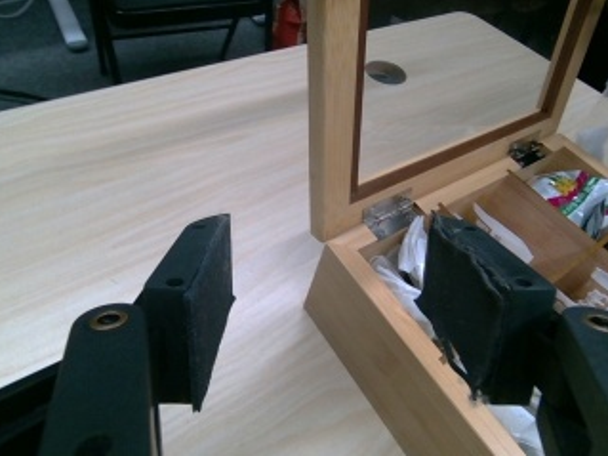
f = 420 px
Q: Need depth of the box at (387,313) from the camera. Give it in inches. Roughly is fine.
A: Close to 8 inches.
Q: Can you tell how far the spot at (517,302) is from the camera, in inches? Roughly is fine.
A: 3 inches, roughly.
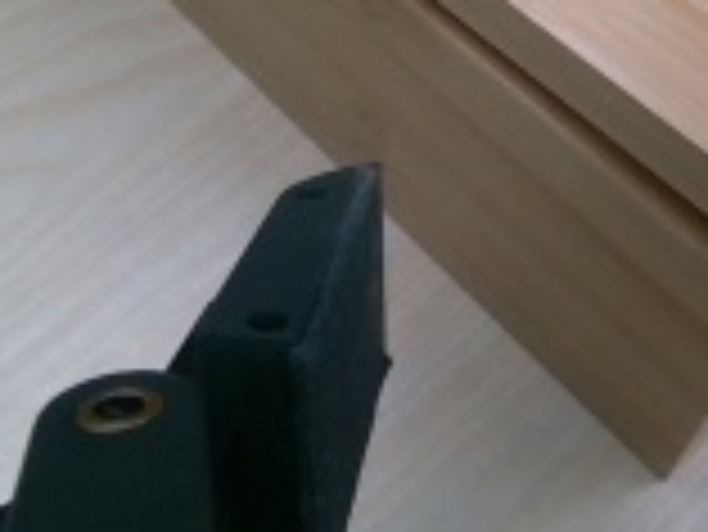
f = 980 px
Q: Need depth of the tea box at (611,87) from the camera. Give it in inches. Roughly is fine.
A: Close to 5 inches.
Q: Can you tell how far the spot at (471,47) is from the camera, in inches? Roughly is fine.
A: 6 inches, roughly.
